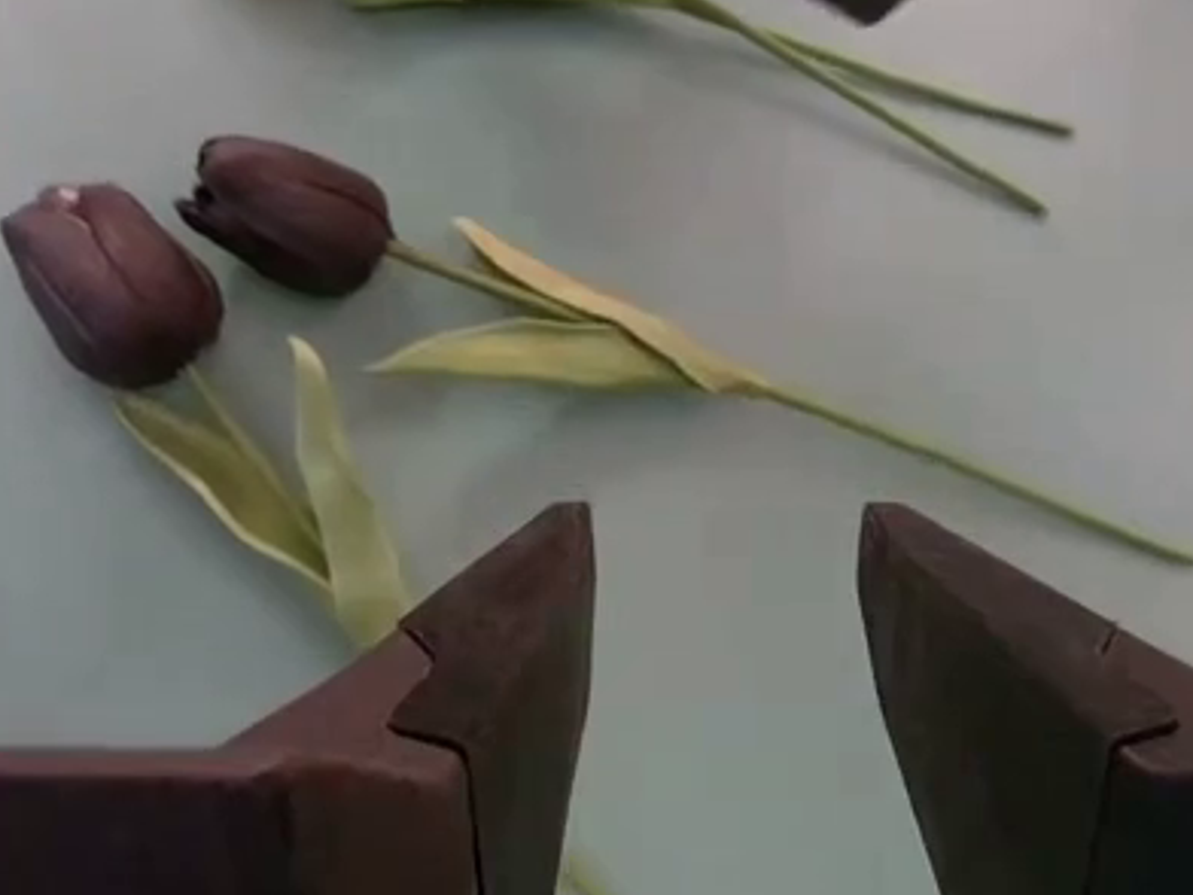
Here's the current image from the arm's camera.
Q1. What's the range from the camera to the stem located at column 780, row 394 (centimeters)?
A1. 28.4 centimeters

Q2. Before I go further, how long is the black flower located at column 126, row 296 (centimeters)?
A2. 4.6 centimeters

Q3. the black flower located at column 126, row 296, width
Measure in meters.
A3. 0.030 meters

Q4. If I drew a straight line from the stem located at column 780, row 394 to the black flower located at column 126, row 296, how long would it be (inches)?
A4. 6.6 inches

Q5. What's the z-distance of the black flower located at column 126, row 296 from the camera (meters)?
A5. 0.201 meters

